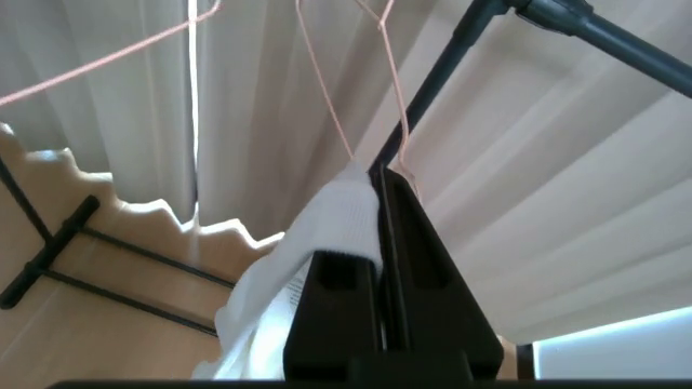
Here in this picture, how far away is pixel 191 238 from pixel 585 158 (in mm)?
1165

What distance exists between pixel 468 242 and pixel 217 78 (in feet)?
2.601

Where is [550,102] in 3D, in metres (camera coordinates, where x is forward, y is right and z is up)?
(0.604, 0.361, 0.161)

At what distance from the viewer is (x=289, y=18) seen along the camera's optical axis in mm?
595

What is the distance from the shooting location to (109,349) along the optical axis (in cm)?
98.3

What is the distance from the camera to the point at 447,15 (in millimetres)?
529

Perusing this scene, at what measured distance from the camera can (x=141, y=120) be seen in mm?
903

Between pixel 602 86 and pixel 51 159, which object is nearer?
pixel 602 86

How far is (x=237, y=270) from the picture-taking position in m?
1.209

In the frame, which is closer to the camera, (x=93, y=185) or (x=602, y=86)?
(x=602, y=86)

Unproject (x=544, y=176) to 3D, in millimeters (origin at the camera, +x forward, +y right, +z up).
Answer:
(751, 435, 38)

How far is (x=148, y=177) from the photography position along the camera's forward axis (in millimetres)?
1147

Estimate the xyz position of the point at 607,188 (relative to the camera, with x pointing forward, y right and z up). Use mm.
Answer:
(735, 560, 12)

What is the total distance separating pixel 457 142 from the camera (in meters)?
0.729

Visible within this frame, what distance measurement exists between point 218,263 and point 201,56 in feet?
2.418

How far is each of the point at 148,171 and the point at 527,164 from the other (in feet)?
3.560

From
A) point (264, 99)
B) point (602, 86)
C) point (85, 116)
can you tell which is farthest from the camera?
point (85, 116)

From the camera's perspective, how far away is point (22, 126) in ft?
3.594

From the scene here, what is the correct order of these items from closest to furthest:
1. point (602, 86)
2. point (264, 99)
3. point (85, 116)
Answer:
point (602, 86), point (264, 99), point (85, 116)

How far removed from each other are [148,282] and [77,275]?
201mm

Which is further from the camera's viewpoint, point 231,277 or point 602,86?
point 231,277

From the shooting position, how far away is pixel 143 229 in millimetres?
1186

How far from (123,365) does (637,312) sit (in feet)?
4.934
